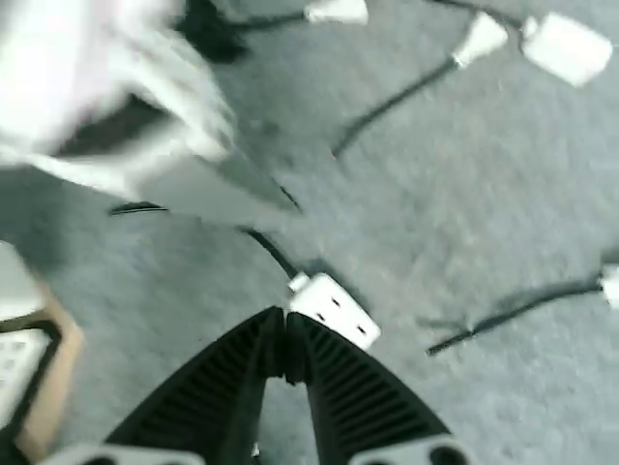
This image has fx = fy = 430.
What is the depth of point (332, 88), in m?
0.289
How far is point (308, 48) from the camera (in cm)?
29.2
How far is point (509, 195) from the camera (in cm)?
28.9
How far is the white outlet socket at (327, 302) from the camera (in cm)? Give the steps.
Real size: about 5.9 cm
Edges: (290, 282), (380, 331)
Size in the image = sqrt((380 - 290)^2 + (331 - 282)^2) = 102 px
Distance = focal length * real size / size in the image = 430 * 5.9 / 102 = 24.9 cm
